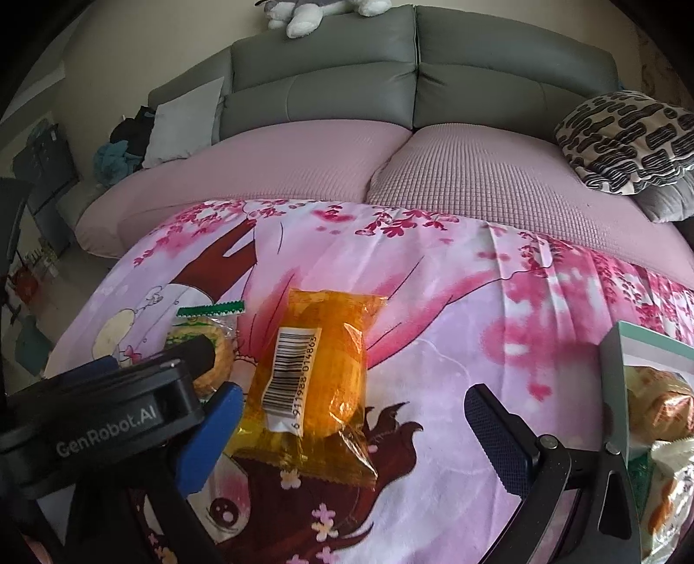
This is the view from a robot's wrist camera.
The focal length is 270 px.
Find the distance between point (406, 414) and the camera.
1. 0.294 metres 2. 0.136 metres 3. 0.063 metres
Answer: 2
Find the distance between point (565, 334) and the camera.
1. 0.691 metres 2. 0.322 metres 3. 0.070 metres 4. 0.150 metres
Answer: 4
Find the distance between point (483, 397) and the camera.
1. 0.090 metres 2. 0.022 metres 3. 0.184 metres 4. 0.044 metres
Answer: 1
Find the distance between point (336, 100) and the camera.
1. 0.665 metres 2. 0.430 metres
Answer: 1
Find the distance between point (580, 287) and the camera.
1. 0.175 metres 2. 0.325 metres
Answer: 1
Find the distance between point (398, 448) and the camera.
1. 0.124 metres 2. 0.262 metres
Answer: 1
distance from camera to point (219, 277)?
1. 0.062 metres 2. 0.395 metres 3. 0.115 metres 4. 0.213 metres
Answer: 4
